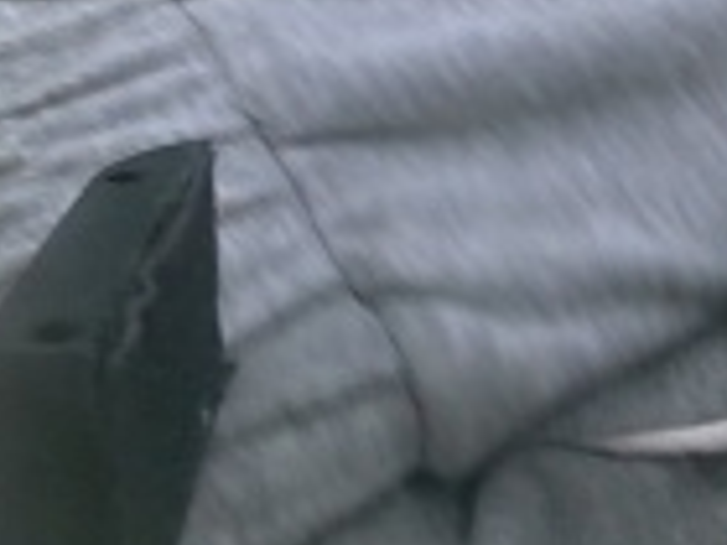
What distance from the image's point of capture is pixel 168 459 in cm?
8.1

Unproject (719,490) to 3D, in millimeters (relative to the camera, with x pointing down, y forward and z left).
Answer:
(19, 99, -31)

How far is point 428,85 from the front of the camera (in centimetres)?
10.6

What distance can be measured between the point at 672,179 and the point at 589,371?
19 mm

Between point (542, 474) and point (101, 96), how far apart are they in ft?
0.183

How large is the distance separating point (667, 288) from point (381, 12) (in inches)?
1.64

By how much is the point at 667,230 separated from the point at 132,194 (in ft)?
0.149

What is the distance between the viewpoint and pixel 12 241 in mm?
103

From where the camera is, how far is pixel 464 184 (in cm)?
10.1

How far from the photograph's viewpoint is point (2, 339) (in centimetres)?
7.0

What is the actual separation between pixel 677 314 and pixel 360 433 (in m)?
0.029

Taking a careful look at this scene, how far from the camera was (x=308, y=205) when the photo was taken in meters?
0.102

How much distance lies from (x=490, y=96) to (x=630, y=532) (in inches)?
1.61

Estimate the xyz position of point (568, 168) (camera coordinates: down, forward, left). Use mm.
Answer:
(-10, 101, -19)

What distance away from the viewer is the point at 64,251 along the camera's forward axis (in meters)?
0.081

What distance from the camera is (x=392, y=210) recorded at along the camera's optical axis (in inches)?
3.96

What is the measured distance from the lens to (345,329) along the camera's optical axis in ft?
0.318

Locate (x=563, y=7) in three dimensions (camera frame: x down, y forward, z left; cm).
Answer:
(-2.6, 11.0, -2.0)
